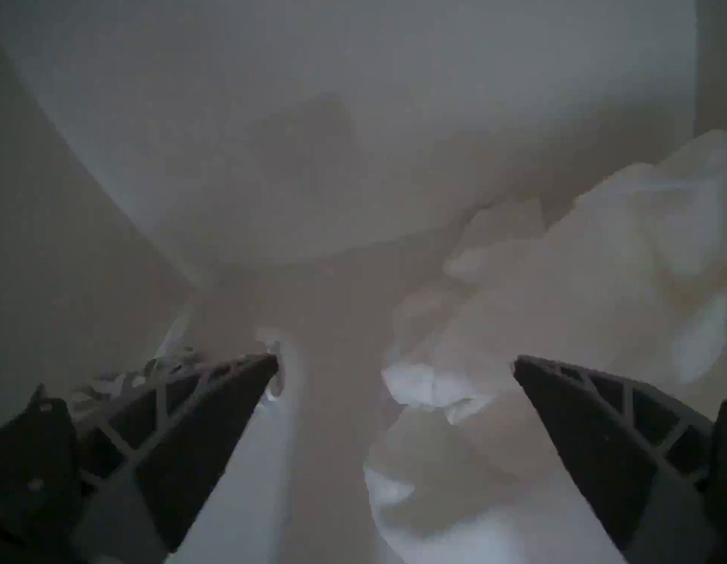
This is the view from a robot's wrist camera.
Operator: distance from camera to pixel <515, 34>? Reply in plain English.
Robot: The distance between the lens and pixel <515, 34> is 374 millimeters.
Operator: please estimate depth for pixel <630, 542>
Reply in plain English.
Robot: The estimated depth of pixel <630, 542> from the camera is 58 millimeters.
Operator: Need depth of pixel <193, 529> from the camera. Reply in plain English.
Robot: The scene depth at pixel <193, 529> is 404 millimeters.
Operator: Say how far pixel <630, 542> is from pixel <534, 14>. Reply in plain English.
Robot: Pixel <630, 542> and pixel <534, 14> are 487 millimeters apart.
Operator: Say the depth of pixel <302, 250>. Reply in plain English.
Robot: By my estimate, pixel <302, 250> is 684 millimeters from the camera.
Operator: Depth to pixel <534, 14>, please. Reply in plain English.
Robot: Pixel <534, 14> is at a depth of 354 millimeters.
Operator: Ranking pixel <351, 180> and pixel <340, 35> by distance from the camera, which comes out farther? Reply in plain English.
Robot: Given pixel <351, 180> and pixel <340, 35>, the farther one from the lens is pixel <351, 180>.
